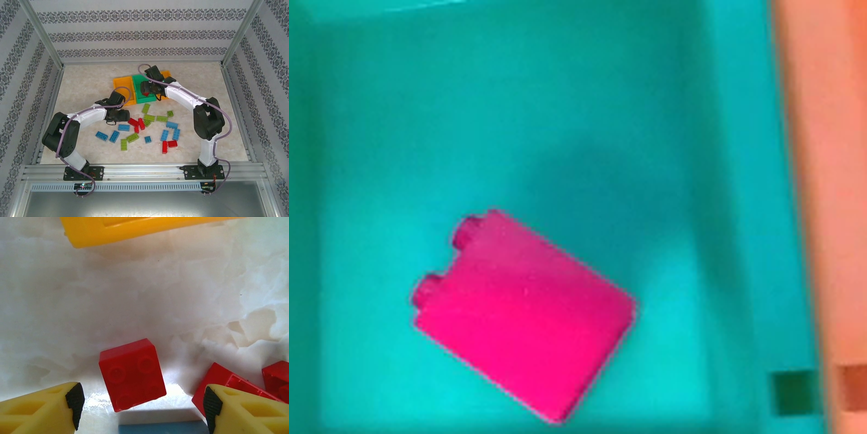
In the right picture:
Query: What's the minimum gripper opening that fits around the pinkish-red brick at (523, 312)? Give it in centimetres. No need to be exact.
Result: Approx. 4cm.
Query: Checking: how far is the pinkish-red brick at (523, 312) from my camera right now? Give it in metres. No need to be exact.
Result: Approx. 0.18m.
